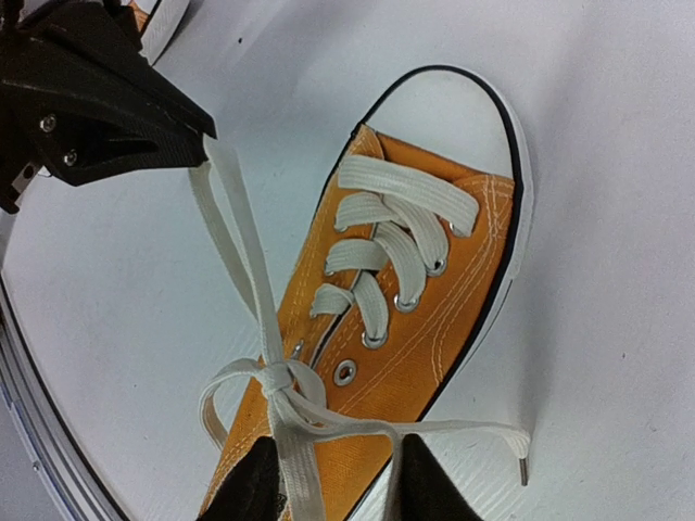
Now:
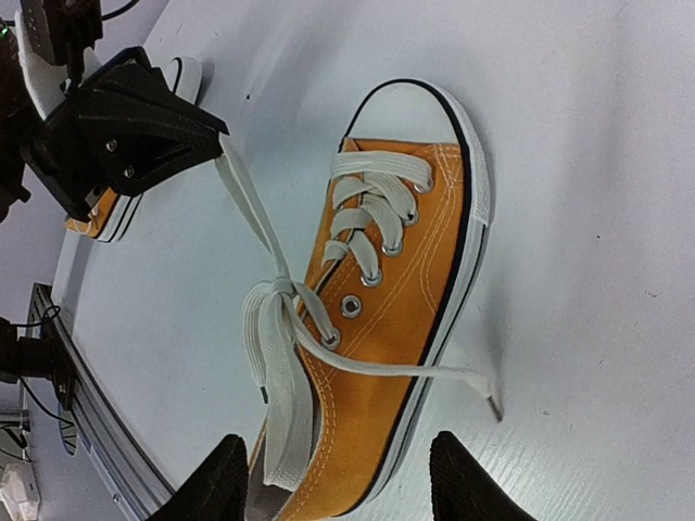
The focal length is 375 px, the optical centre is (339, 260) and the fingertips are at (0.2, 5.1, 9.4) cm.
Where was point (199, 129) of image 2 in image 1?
[174, 127]
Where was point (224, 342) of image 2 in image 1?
[164, 342]
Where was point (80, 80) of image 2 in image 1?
[18, 19]
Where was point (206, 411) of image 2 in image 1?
[138, 410]
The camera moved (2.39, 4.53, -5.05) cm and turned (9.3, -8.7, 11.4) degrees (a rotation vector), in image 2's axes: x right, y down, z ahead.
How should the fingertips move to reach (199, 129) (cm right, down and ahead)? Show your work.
Match in image 1: (174, 127)
Lens distortion: significant, but it mostly cancels in the depth
Without the rotation = (174, 127) rotated by (-9.3, 8.7, -11.4) degrees = (228, 224)
Disparity in y = 224 - 129 = 95 px
Pixels from centre = 224 - 260 = -36 px
Depth = (focal length · move down - pixels from centre · move ahead) / disparity = (375 · 4.53 - (-36) · (-5.05)) / 95 = (1698.75 - 181.8) / 95 = 1516.95 / 95 = 16.0 cm
Right of the camera ≈ -6.6 cm
Down from the camera ≈ -6.2 cm
From the fingertips = (right, down, depth) - fingertips = (-6.6, -6.2, 16.0) - (0.2, 5.1, 9.4) = (-6.8, -11.3, 6.6) cm
If I closed now, would that point be between the fingertips? no
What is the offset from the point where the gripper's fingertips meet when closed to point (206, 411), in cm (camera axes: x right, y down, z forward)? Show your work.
Match in image 1: (138, 410)
Lens distortion: too large to triangulate
Estimated depth ≈ 27.5 cm
Right of the camera ≈ -10.8 cm
Down from the camera ≈ 12.3 cm
From the fingertips = (right, down, depth) - fingertips = (-10.8, 12.3, 27.5) - (0.2, 5.1, 9.4) = (-11.0, 7.2, 18.1) cm
If I closed now, would that point be between the fingertips? no
